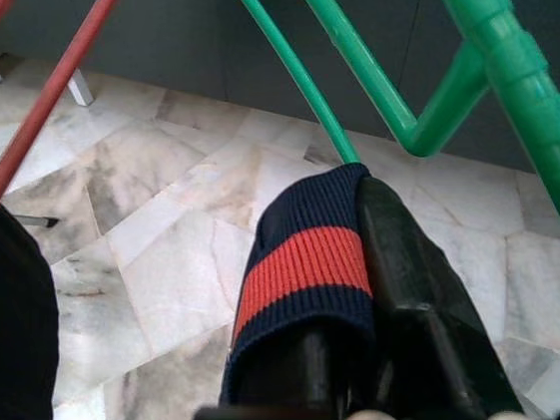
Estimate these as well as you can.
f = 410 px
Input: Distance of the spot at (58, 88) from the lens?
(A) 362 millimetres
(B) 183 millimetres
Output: (B) 183 millimetres
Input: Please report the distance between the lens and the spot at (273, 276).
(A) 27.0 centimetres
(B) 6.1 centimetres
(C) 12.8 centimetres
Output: (B) 6.1 centimetres
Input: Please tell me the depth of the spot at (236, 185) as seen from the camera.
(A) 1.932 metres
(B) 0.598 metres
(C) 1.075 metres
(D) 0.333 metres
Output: (C) 1.075 metres
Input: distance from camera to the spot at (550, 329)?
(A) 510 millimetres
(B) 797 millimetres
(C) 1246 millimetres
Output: (B) 797 millimetres
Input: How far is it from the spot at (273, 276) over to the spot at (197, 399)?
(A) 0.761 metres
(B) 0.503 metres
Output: (A) 0.761 metres
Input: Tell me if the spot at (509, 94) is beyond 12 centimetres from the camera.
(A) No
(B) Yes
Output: (A) No
